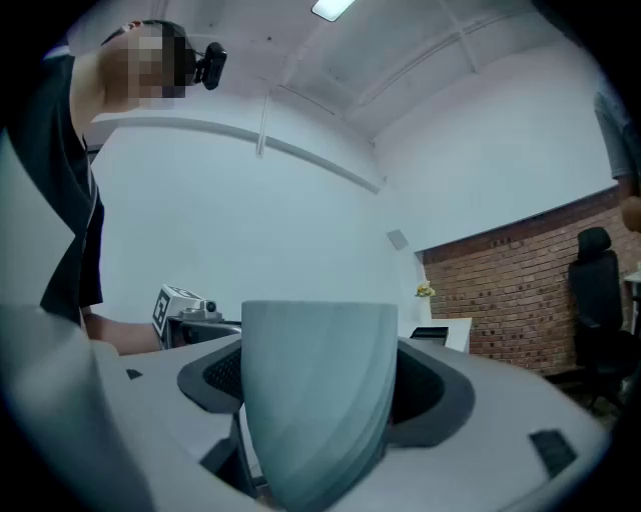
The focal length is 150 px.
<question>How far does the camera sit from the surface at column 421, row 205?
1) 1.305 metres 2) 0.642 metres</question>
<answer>1)</answer>
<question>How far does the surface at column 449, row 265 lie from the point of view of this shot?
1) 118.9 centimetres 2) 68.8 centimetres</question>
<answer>1)</answer>
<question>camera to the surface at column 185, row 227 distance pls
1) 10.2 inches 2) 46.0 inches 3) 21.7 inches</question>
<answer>3)</answer>
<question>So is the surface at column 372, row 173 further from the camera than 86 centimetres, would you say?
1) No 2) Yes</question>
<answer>2)</answer>
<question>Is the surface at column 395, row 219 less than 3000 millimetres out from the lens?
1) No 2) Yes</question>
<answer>2)</answer>
